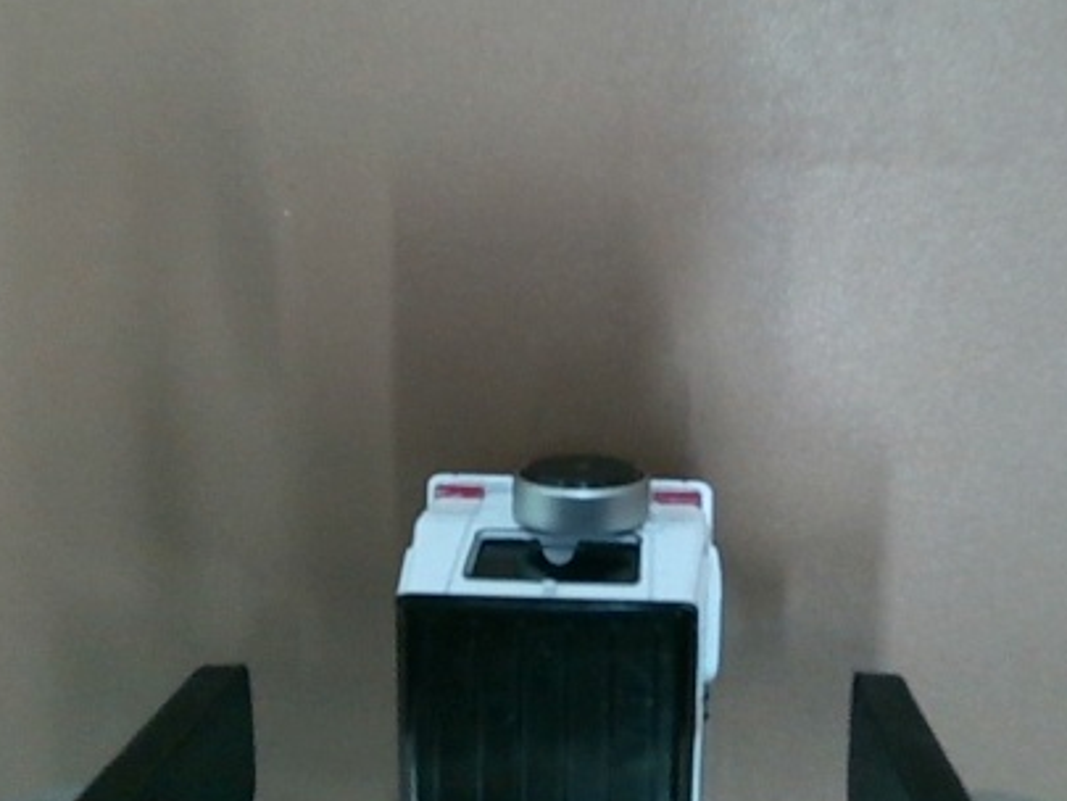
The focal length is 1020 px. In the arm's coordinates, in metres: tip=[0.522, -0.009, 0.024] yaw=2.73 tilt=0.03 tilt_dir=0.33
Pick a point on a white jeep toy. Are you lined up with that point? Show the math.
White jeep toy: at (557, 723)
Spot straight below the gripper: (561, 699)
Offset right in the picture: about 0.001 m
Offset up in the picture: about 0.006 m, after correcting for the viewing angle (in raw pixels, the point is below the landing spot)
Picture right, in the arm's axes = (cos(yaw), sin(yaw)) = (cos(2.73), sin(2.73)) = (-0.916, 0.400)
Picture up, in the arm's axes = (-sin(yaw), cos(yaw)) = (-0.400, -0.916)
Move = offset right * picture right + offset up * picture up = 0.001 * (-0.916, 0.400) + 0.006 * (-0.400, -0.916) = (-0.003, -0.005) m
New position = tip + move = (0.522, -0.009) + (-0.003, -0.005) = (0.519, -0.014) m
Length of the move = sqrt((-0.003)^2 + (-0.005)^2) = 0.006 m
Lined up (within 0.02 m)? 0.006 < 0.02, so yes
